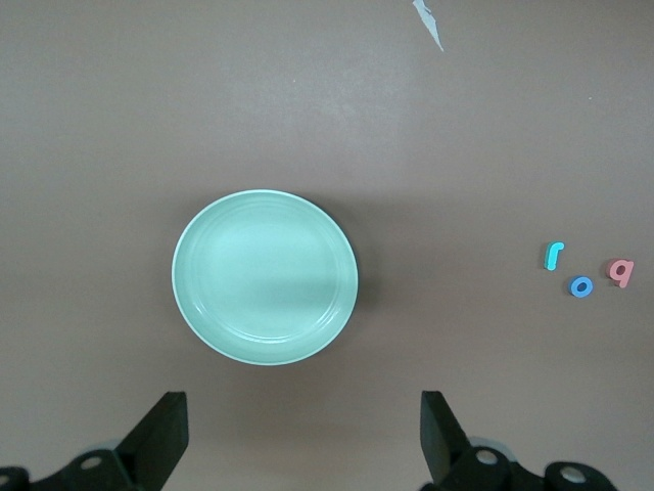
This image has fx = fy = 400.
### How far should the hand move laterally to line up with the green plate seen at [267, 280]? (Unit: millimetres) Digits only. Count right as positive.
-61

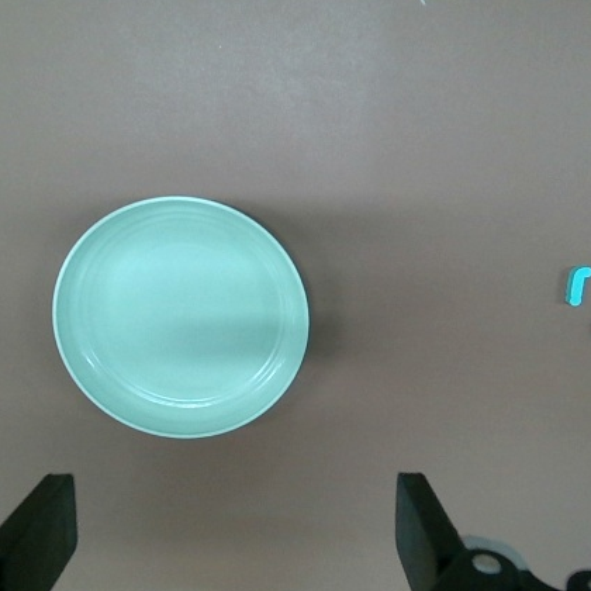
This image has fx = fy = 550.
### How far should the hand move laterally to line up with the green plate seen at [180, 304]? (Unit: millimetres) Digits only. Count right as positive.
-64

